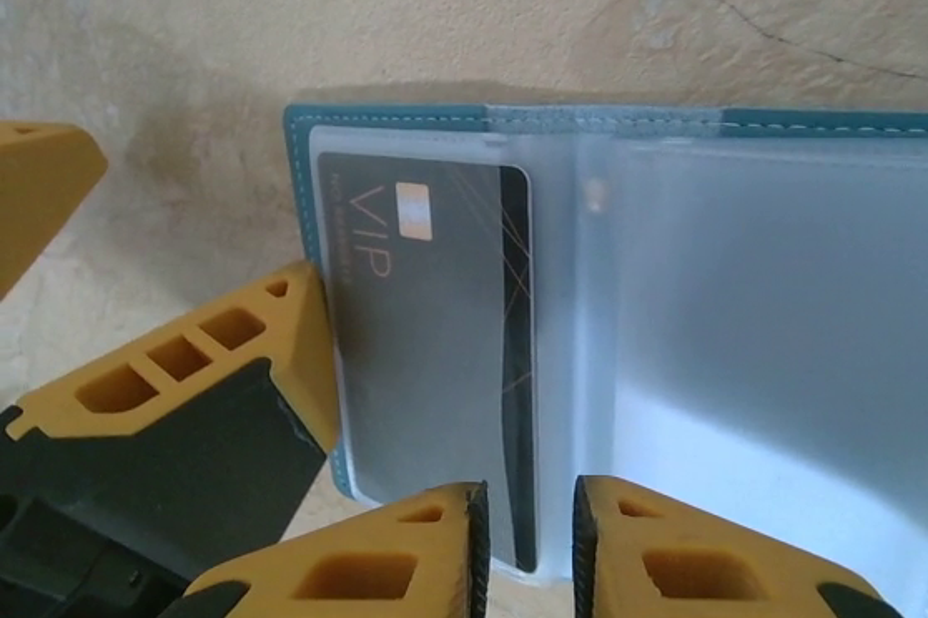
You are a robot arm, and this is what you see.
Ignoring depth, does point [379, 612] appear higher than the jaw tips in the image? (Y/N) N
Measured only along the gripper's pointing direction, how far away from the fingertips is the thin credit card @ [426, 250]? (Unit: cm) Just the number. 5.0
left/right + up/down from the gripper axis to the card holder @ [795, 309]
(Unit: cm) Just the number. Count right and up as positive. (4.0, 2.2)
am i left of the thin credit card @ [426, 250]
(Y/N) N
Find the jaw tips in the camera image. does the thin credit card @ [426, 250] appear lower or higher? higher
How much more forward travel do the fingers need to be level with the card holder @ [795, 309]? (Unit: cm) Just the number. 2.0
